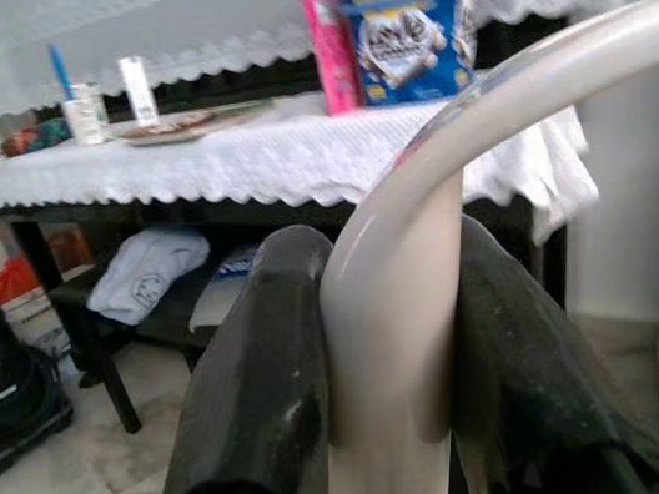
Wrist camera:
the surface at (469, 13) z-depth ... 0.664 meters
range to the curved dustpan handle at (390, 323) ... 0.065 meters
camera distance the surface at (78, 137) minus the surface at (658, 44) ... 0.991 meters
